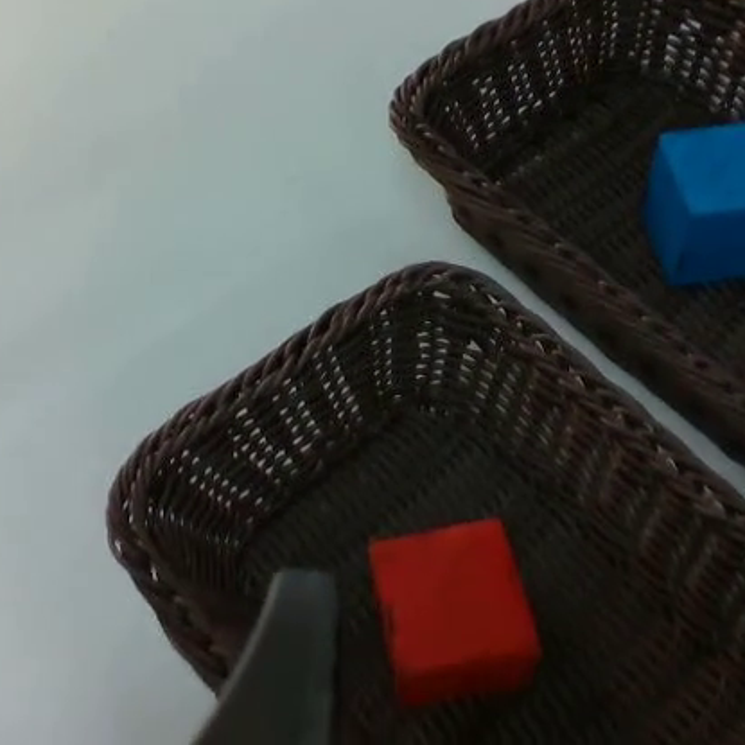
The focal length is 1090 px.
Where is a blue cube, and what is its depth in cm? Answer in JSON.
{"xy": [724, 201], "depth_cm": 46.8}
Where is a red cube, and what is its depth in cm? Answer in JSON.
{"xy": [451, 611], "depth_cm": 38.5}
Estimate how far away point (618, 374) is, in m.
0.50
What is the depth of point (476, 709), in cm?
41.5
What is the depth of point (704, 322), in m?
0.50
